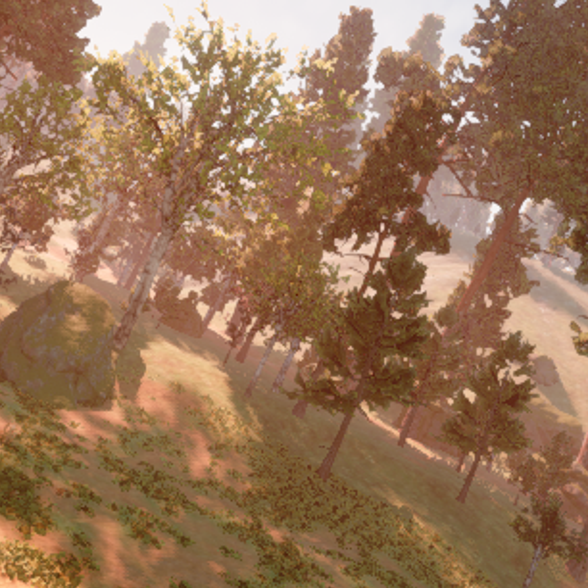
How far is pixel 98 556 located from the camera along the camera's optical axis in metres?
21.5

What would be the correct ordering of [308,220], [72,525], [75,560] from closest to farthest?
[75,560]
[72,525]
[308,220]

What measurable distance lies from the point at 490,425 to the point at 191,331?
27.0 meters

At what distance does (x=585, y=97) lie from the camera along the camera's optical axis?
5470cm

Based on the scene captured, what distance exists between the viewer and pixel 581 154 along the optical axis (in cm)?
5183

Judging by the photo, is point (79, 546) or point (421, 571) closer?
point (79, 546)

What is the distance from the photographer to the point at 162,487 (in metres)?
29.3

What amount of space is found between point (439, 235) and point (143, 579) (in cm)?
2726

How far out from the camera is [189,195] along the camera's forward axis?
131 ft

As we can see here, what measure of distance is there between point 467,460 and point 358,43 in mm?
46838

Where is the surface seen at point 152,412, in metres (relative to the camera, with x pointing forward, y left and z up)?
(36.35, 7.58, -6.09)

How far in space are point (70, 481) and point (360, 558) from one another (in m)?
14.4

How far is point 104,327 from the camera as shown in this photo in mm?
36334

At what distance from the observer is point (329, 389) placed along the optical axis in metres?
34.2

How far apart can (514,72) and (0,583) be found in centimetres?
5636

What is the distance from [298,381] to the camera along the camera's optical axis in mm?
38526

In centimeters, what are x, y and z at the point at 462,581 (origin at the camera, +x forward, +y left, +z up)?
(3415, -888, -1437)

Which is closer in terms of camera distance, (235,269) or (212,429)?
(212,429)

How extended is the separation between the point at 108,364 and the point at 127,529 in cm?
1312

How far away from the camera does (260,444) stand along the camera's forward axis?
38056mm

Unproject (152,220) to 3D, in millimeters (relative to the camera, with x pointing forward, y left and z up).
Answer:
(68001, 15107, 8596)

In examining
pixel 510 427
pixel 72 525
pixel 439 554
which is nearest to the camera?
pixel 72 525

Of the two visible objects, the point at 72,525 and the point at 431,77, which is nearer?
the point at 72,525
